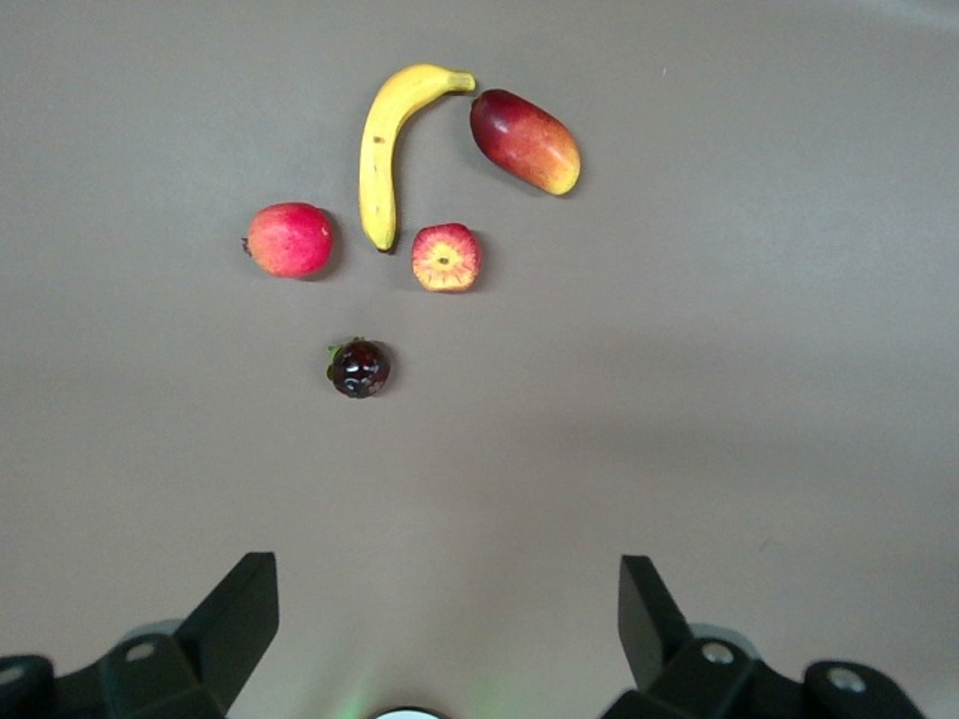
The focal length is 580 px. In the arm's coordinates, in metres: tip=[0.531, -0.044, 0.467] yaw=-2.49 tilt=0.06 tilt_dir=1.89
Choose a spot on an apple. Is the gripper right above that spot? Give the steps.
Apple: at (445, 255)
Where the gripper would land: (484, 358)
Offset right in the image ~ -0.033 m
Offset up in the image ~ 0.108 m
Image right, in the arm's axes = (cos(yaw), sin(yaw)) = (cos(-2.49), sin(-2.49)) = (-0.795, -0.606)
Image up, in the arm's axes = (-sin(yaw), cos(yaw)) = (0.606, -0.795)
Move = offset right * image right + offset up * image up = -0.033 * (-0.795, -0.606) + 0.108 * (0.606, -0.795) = (0.092, -0.066) m
New position = tip + move = (0.531, -0.044) + (0.092, -0.066) = (0.623, -0.110) m
Length of the move = sqrt(0.092**2 + (-0.066)**2) = 0.113 m
Lined up (within 0.02 m)? 0.113 >= 0.02, so no
